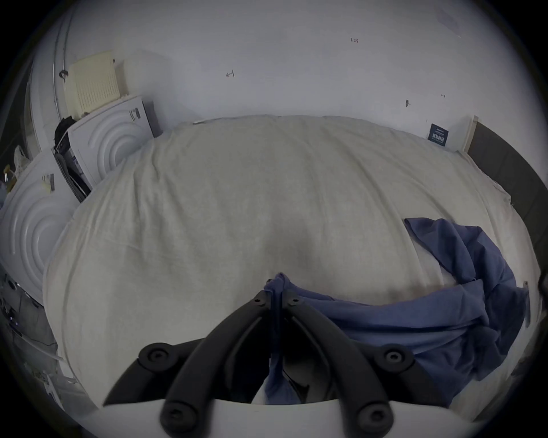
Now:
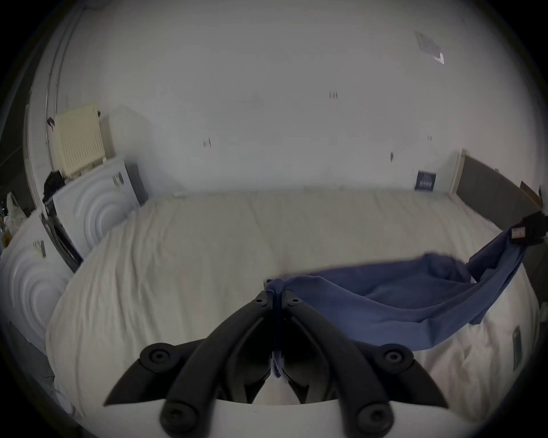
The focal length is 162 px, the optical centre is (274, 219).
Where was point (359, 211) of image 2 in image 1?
[376, 133]
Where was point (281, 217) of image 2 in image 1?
[306, 126]
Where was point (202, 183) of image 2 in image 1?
[221, 112]
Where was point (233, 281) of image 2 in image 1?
[266, 154]
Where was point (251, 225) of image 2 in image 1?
[277, 129]
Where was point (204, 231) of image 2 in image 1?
[231, 133]
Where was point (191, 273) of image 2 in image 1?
[221, 154]
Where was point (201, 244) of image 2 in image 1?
[229, 139]
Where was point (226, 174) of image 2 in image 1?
[247, 102]
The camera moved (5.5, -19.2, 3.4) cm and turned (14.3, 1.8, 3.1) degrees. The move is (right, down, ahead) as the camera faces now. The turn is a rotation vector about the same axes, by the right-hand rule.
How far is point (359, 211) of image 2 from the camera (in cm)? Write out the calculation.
Same point in image 1: (376, 133)
Lens distortion: too large to triangulate
Depth by eye ≈ 54.4 cm
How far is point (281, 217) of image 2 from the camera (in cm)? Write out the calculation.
Same point in image 1: (306, 126)
Lens distortion: too large to triangulate
Depth by eye ≈ 55.0 cm
